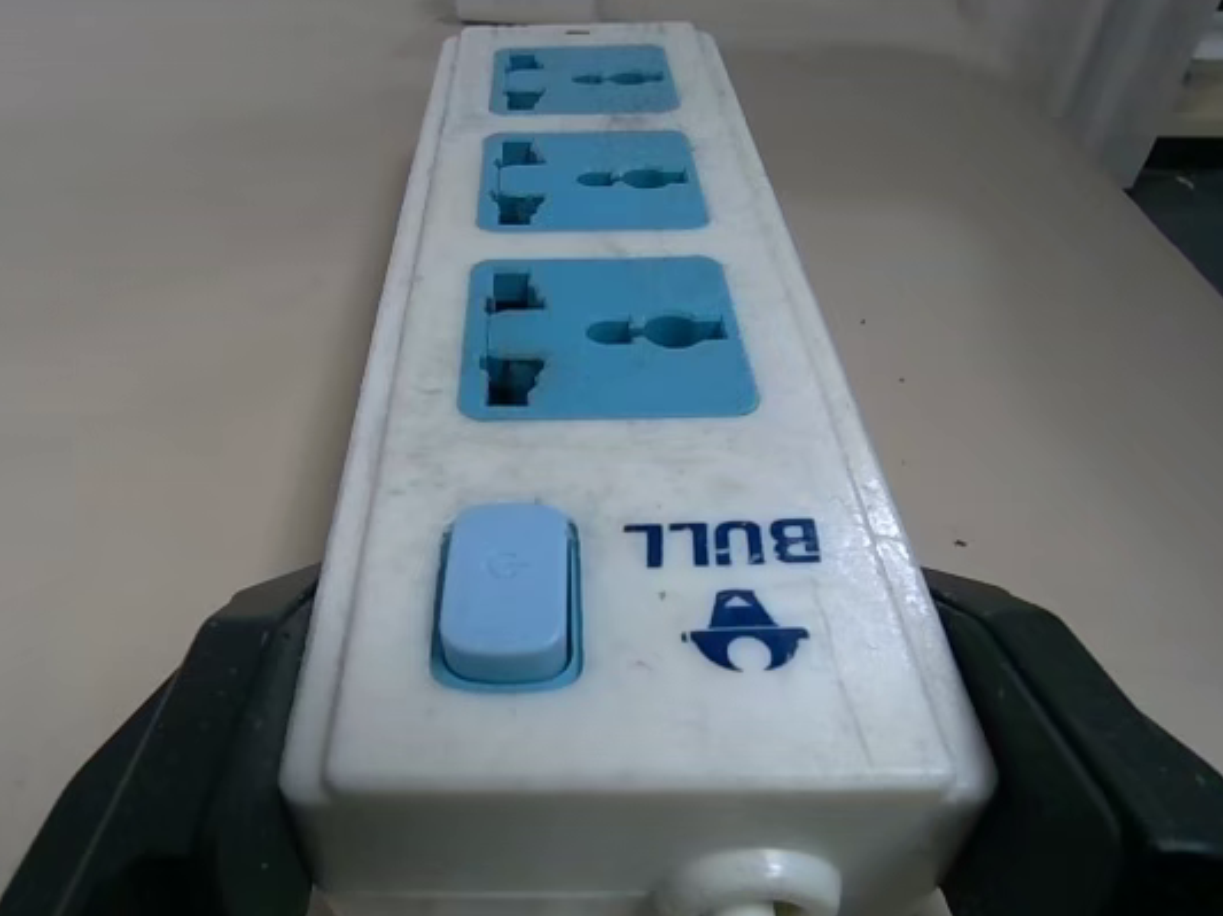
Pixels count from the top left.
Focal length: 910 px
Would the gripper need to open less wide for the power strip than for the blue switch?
no
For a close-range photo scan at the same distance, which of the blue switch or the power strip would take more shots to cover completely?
the power strip
